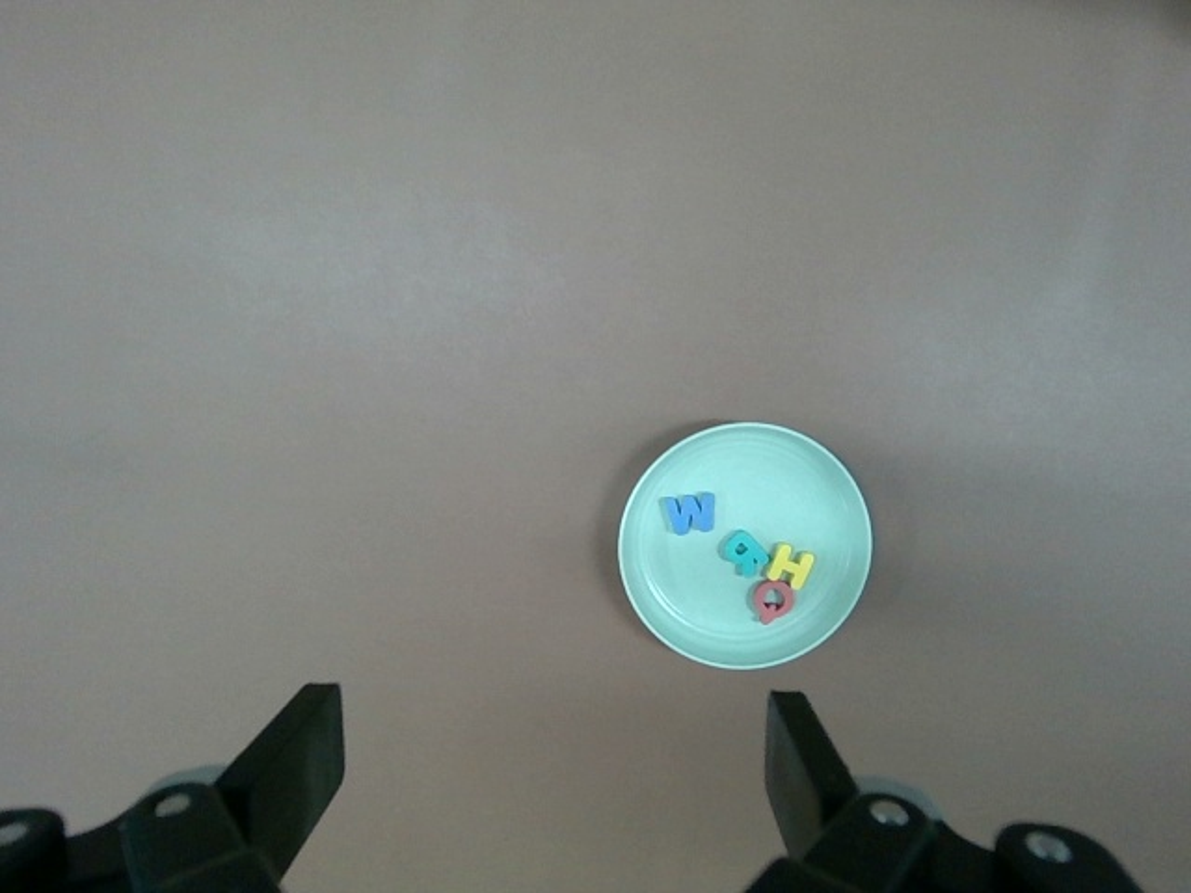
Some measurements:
need width of the mint green plate at pixel (784,492)
Answer in centimetres.
20.0
